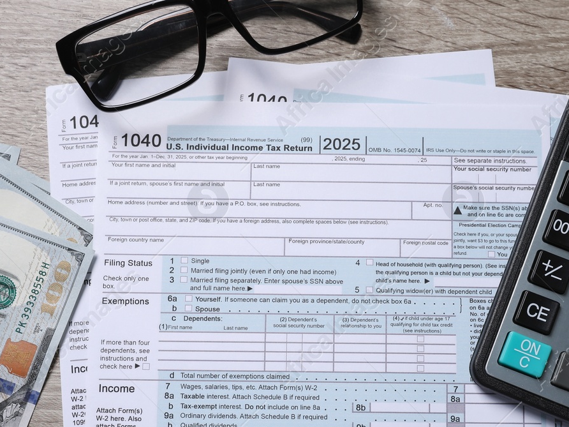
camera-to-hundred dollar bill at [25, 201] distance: 37.6 cm
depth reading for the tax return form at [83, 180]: 37.8 cm
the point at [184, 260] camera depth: 37.3 cm
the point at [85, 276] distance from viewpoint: 37.1 cm
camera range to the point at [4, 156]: 37.8 cm
